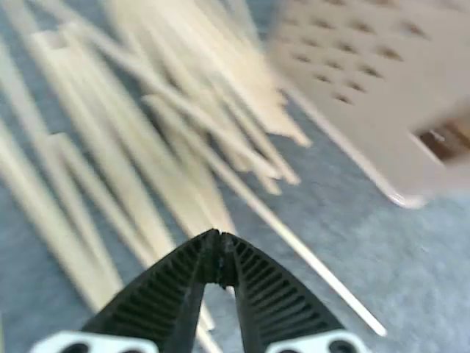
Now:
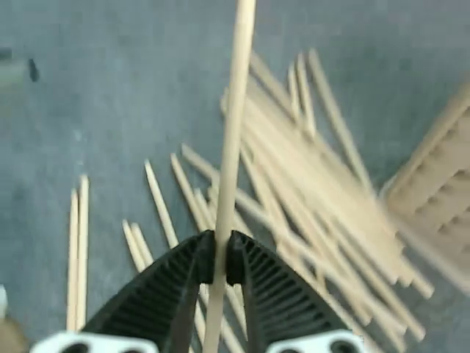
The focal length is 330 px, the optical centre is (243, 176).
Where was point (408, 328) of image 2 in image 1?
[283, 176]
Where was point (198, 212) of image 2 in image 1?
[47, 59]
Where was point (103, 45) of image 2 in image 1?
out of view
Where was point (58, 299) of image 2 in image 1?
out of view
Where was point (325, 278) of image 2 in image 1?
[203, 131]
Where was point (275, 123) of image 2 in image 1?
out of view
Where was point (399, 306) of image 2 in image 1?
[275, 154]
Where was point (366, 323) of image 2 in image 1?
[242, 171]
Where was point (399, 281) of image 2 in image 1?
[276, 131]
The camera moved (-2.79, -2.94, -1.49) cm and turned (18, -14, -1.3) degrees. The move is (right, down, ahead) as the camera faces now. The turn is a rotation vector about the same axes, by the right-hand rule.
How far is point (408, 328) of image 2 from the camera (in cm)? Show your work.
Match in image 1: (283, 176)
Lens distortion: small
Corrected for the turn = (283, 176) rotated by (-18, 14, 1.3) degrees = (373, 289)
Shift in y = 289 - 328 = -39 px
Pixels from centre = 289 - 176 = 113 px
Depth = (focal length * move down - pixels from centre * move ahead) / shift = (330 * (-2.94) - 113 * (-1.49)) / (-39) = (-970.2 - (-168.37)) / (-39) = -801.83 / (-39) = 20.6 cm
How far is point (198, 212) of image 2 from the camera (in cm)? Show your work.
Match in image 1: (47, 59)
Lens distortion: small
Corrected for the turn = (47, 59) rotated by (-18, 14, 1.3) degrees = (153, 171)
Shift in x = 153 - 198 = -45 px
Pixels from centre = 153 - 243 = -90 px
Depth = (focal length * move right - pixels from centre * move ahead) / shift = (330 * (-2.79) - (-90) * (-1.49)) / (-45) = (-920.7 - 134.1) / (-45) = -1054.8 / (-45) = 23.4 cm
